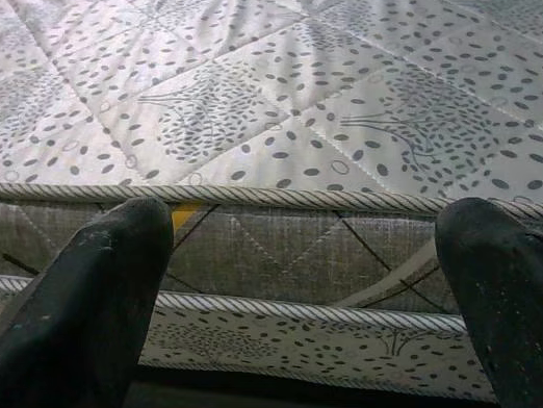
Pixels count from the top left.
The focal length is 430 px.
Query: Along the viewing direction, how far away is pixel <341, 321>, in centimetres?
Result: approximately 25.1 cm
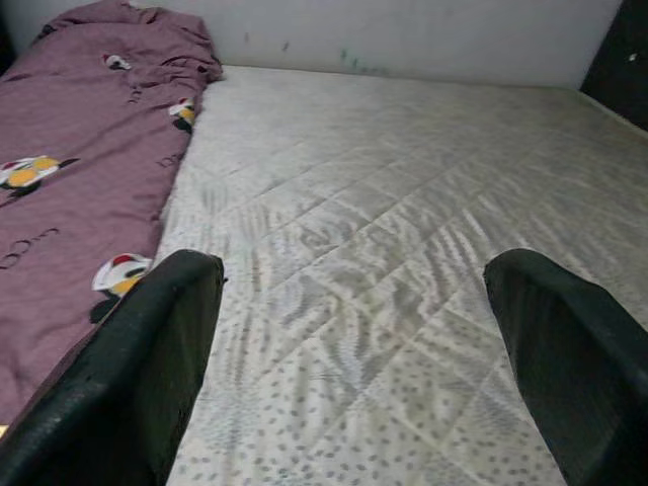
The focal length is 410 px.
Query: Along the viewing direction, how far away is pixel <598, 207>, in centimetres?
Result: approximately 83.3 cm
